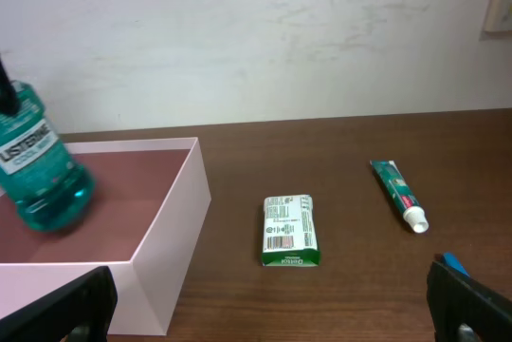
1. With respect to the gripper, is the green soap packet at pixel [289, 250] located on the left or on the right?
Right.
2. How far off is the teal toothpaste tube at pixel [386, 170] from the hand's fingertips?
14.1in.
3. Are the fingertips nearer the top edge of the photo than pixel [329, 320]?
Yes.
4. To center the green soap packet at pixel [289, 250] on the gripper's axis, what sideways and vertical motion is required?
Right 1.0in, down 4.7in.
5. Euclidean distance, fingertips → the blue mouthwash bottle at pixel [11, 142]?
11.1in.
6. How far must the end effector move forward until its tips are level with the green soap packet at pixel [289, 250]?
6.4in.
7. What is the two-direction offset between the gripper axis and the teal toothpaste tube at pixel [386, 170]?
Right 6.4in, down 3.9in.
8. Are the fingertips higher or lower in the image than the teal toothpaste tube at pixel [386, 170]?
Lower.
